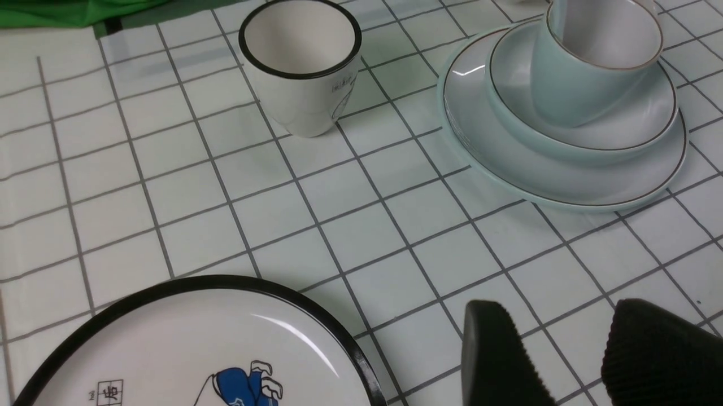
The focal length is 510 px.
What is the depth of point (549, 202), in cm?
34.0
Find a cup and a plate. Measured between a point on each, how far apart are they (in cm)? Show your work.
Cup: at (300, 34), depth ≈ 35.6 cm
Plate: at (558, 184), depth ≈ 36.0 cm
Gap in the image plane ≈ 20.9 cm
Depth gap = 36.0 - 35.6 = 0.4 cm
Total distance = sqrt(gap in the image plane^2 + depth gap^2) = sqrt(20.9^2 + 0.4^2) = 20.9 cm
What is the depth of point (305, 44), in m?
0.360
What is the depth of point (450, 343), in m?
0.305
